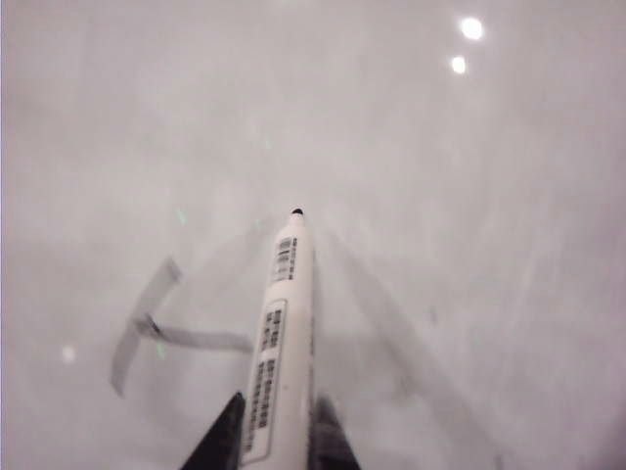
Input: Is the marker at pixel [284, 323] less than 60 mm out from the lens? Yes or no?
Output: no
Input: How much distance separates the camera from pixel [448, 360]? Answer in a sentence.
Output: Along the camera's viewing axis, pixel [448, 360] is 191 mm out.
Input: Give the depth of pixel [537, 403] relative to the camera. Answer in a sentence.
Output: The scene depth at pixel [537, 403] is 185 mm.
